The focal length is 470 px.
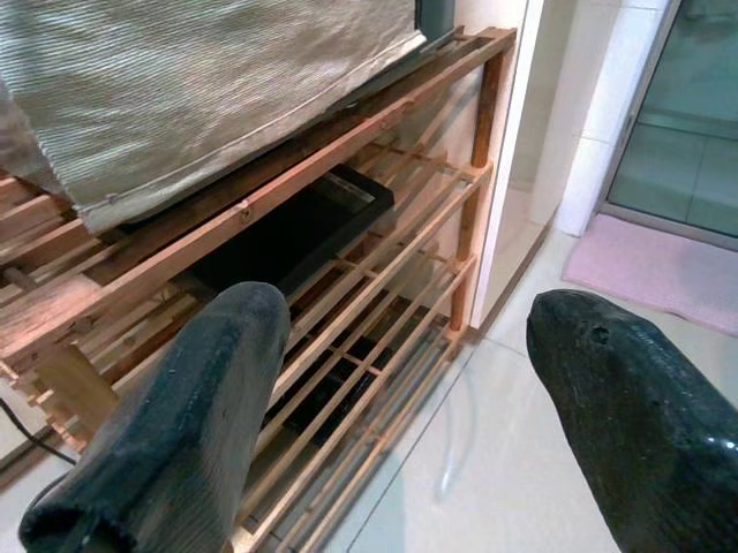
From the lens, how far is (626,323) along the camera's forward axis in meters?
0.073

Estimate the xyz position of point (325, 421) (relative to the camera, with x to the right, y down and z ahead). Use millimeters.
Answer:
(-63, 209, 648)

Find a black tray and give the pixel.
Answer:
(294, 230)

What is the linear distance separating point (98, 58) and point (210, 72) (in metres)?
0.059

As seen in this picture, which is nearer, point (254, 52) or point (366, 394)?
point (254, 52)

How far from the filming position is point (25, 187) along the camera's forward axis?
33.5 cm

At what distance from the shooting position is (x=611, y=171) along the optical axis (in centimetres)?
120.5

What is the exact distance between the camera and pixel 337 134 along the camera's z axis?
0.371 metres

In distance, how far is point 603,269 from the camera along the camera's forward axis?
1.149 meters

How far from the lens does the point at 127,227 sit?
0.277 m

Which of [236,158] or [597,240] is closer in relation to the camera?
[236,158]

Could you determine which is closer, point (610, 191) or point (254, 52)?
point (254, 52)

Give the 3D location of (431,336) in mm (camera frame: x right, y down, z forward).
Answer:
(122, 131, 928)

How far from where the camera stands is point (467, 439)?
0.845m

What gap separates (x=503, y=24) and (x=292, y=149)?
0.394 meters

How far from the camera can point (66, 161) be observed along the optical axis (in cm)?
21.9

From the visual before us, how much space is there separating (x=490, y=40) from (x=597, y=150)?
680 millimetres

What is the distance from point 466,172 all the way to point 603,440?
0.651 metres
